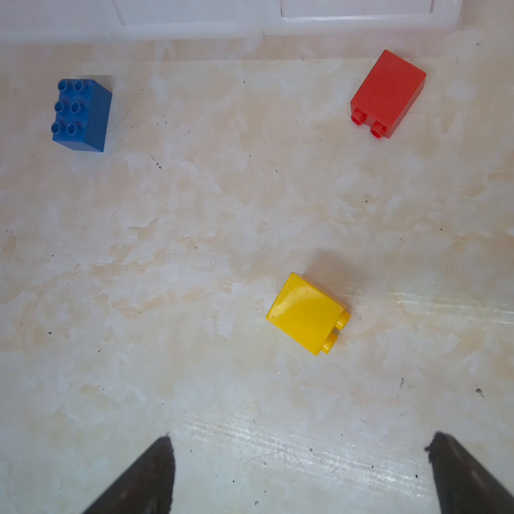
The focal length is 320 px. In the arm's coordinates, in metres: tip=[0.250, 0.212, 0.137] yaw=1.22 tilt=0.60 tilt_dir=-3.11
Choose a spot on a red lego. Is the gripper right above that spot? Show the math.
Red lego: pixel (385, 98)
Spot straight below the gripper: (344, 367)
Error right in the picture ≈ 0.030 m
Error up in the picture ≈ 0.162 m
Picture right, in the arm's axes = (cos(yaw), sin(yaw)) = (cos(1.22), sin(1.22)) = (0.344, 0.939)
Picture up, in the arm's axes = (-sin(yaw), cos(yaw)) = (-0.939, 0.344)
Move = error right * picture right + error up * picture up = 0.030 * (0.344, 0.939) + 0.162 * (-0.939, 0.344) = (-0.142, 0.084) m
New position = tip + move = (0.250, 0.212) + (-0.142, 0.084) = (0.108, 0.296) m
Distance to move = sqrt((-0.142)^2 + 0.084^2) = 0.165 m
Lined up (within 0.02 m)? 0.165 >= 0.02, so no
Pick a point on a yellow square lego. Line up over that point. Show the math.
Yellow square lego: pixel (305, 313)
Spot straight below the gripper: (344, 367)
Error right in the picture ≈ -0.019 m
Error up in the picture ≈ 0.035 m
Picture right, in the arm's axes = (cos(yaw), sin(yaw)) = (cos(1.22), sin(1.22)) = (0.344, 0.939)
Picture up, in the arm's axes = (-sin(yaw), cos(yaw)) = (-0.939, 0.344)
Move = error right * picture right + error up * picture up = -0.019 * (0.344, 0.939) + 0.035 * (-0.939, 0.344) = (-0.039, -0.006) m
New position = tip + move = (0.250, 0.212) + (-0.039, -0.006) = (0.211, 0.206) m
Distance to move = sqrt((-0.039)^2 + (-0.006)^2) = 0.039 m
Lined up to begin with (within 0.02 m)? 0.039 >= 0.02, so no
